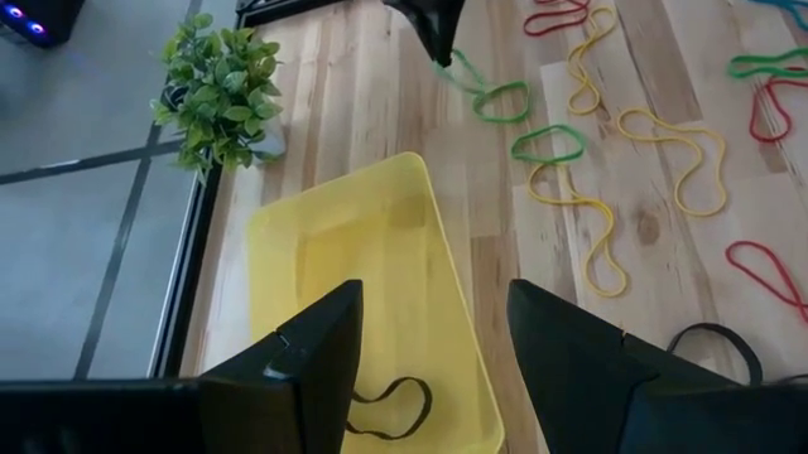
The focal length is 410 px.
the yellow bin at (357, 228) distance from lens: 0.44 m
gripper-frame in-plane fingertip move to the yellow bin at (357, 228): 0.06 m to the left, 0.09 m down
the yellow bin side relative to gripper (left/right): Left
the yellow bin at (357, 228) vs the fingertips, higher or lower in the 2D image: Higher
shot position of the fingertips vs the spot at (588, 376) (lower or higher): Higher
